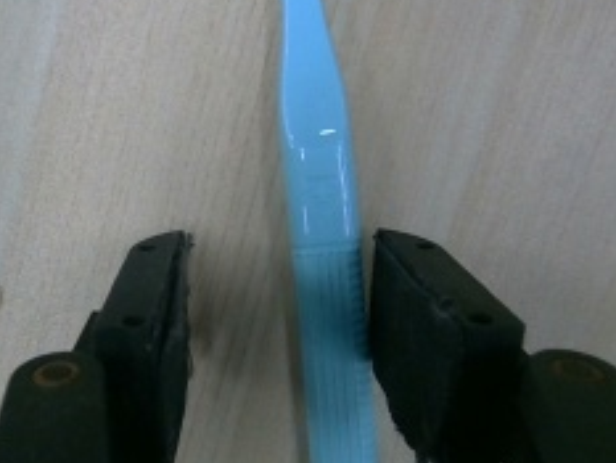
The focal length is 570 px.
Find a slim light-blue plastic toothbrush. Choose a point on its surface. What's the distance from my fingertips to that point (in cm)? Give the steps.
Where the fingertips would meet: pixel (287, 268), depth ≈ 11.2 cm
Slim light-blue plastic toothbrush: pixel (315, 157), depth ≈ 10.0 cm
Forward = object depth − fingertip depth = 10.0 − 11.2 = -1.2 cm
Right of the fingertips ≈ 0.4 cm
Down from the fingertips ≈ -2.0 cm
Total distance = √(forward² + right² + down²) = √((-1.2)² + 0.4² + (-2.0)²) = 2.4 cm
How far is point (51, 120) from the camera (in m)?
0.106
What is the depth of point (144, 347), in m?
0.066
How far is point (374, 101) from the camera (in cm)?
10.6
